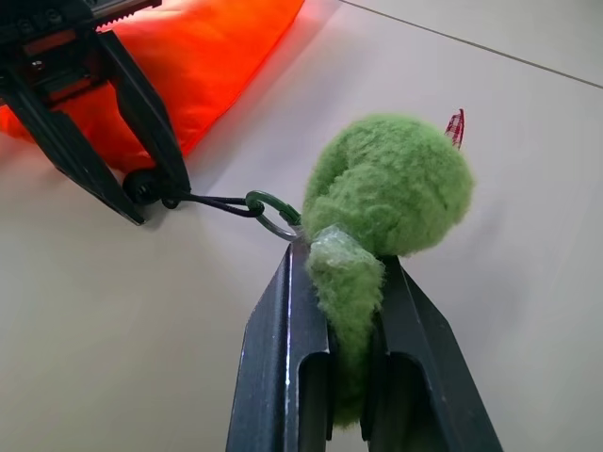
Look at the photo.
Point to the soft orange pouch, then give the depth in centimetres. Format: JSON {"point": [203, 56], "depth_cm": 21}
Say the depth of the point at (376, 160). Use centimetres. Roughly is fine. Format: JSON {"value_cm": 8}
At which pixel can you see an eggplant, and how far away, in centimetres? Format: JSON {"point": null, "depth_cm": null}
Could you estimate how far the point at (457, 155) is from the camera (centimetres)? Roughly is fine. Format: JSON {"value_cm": 8}
